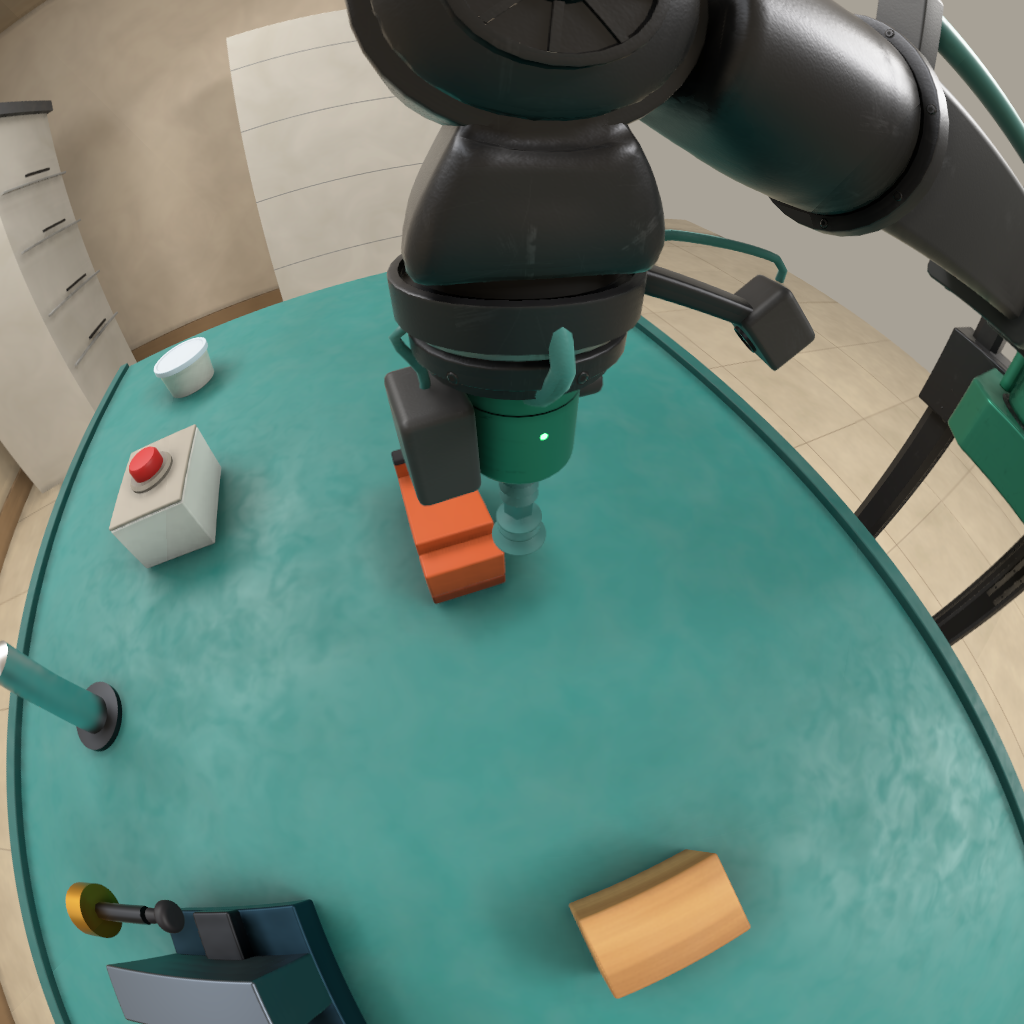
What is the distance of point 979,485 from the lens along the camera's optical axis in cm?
146.8

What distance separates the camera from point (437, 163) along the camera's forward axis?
0.211 ft

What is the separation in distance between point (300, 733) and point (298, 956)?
0.15 meters

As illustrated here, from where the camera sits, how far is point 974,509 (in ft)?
4.47

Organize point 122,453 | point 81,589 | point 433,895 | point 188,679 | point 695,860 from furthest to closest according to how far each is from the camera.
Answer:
1. point 122,453
2. point 81,589
3. point 188,679
4. point 433,895
5. point 695,860

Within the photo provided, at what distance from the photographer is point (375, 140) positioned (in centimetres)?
155.7

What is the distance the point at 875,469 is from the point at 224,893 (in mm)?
2331

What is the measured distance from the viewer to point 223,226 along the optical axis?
1.97 meters

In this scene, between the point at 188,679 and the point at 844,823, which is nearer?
the point at 844,823

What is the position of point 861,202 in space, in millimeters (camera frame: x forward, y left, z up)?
(72, -96, 85)

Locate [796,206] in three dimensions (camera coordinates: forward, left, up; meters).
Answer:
(0.090, -0.086, 0.092)

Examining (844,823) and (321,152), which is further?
(321,152)

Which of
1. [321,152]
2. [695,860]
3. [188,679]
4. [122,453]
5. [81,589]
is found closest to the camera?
[695,860]

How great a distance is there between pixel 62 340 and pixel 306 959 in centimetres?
251.1

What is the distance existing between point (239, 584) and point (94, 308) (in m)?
2.63

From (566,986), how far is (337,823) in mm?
176

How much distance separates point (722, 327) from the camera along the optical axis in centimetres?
224.2

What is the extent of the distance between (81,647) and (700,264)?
3.99 metres

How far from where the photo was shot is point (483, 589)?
0.32 metres

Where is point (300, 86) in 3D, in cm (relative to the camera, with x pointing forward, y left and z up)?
(118.2, 98.2, 197.6)

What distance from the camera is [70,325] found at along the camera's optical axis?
124.0 centimetres

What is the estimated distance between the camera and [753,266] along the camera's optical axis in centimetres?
311.9

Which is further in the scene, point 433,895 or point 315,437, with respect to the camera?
point 315,437
